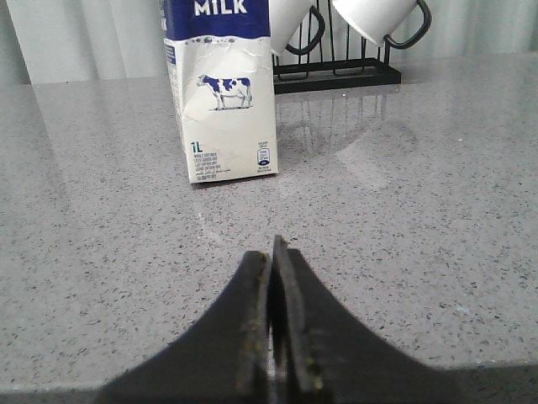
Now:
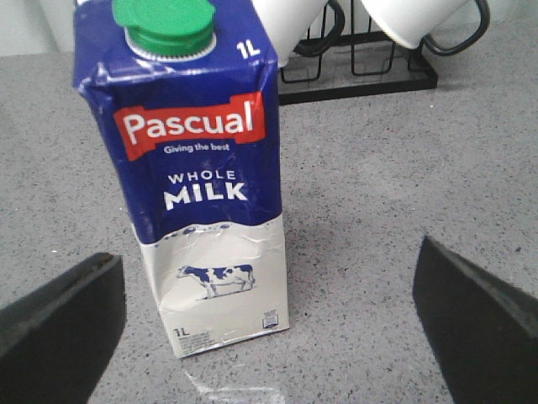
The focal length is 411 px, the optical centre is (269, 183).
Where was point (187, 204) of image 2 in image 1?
[208, 15]
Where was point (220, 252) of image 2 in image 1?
[228, 65]
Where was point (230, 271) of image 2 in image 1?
[234, 83]
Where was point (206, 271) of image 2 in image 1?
[217, 81]
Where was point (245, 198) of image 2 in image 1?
[245, 11]
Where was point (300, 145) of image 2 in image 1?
[291, 108]
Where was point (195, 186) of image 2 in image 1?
[214, 1]
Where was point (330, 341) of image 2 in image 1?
[310, 178]
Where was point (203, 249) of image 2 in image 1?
[216, 60]
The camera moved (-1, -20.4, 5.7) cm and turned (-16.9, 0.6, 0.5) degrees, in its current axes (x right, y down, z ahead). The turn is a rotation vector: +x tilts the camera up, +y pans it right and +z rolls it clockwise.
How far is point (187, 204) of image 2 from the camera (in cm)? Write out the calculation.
Match in image 1: (208, 15)
Lens distortion: small
With the camera's turn undone = (208, 15) rotated by (16.9, -0.6, -0.5) degrees = (189, -151)
Disparity in y = -151 - 204 = -355 px
Pixels from centre = -151 - 183 = -334 px
Depth = (focal length · move down - pixels from centre · move ahead) / disparity = (411 · (-20.4) - (-334) · 5.7) / (-355) = (-8384.4 - (-1903.8)) / (-355) = -6480.6 / (-355) = 18.3 cm
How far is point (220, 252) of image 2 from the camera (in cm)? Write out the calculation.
Match in image 1: (228, 65)
Lens distortion: small
With the camera's turn undone = (228, 65) rotated by (16.9, -0.6, -0.5) degrees = (216, -83)
Disparity in y = -83 - 252 = -335 px
Pixels from centre = -83 - 183 = -266 px
Depth = (focal length · move down - pixels from centre · move ahead) / disparity = (411 · (-20.4) - (-266) · 5.7) / (-335) = (-8384.4 - (-1516.2)) / (-335) = -6868.2 / (-335) = 20.5 cm
